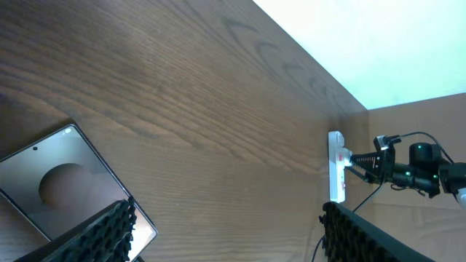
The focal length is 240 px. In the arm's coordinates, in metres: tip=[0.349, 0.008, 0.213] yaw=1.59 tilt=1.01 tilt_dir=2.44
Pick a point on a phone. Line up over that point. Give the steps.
Phone: at (60, 184)
Where the gripper would land: (81, 196)
Error right in the image ~ -0.020 m
Error up in the image ~ 0.012 m
Image right, in the arm's axes = (cos(yaw), sin(yaw)) = (cos(1.59), sin(1.59)) = (-0.019, 1.000)
Image up, in the arm's axes = (-sin(yaw), cos(yaw)) = (-1.000, -0.019)
Move = error right * image right + error up * image up = -0.020 * (-0.019, 1.000) + 0.012 * (-1.000, -0.019) = (-0.012, -0.020) m
Target = tip + move = (0.349, 0.008) + (-0.012, -0.020) = (0.337, -0.012) m
Length of the move = sqrt((-0.012)**2 + (-0.020)**2) = 0.023 m
Lined up already (within 0.02 m)? 0.023 >= 0.02, so no
